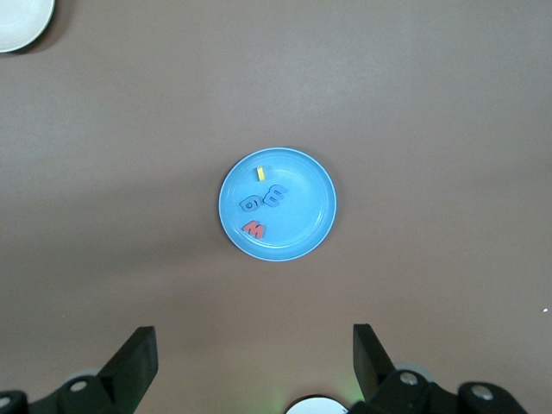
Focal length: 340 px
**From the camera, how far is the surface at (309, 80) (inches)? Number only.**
21.1

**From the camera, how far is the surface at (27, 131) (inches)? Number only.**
21.1

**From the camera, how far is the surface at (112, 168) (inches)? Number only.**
21.9

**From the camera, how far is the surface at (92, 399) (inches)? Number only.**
3.8

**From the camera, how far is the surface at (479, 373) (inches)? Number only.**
27.3

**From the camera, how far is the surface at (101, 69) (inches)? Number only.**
20.4

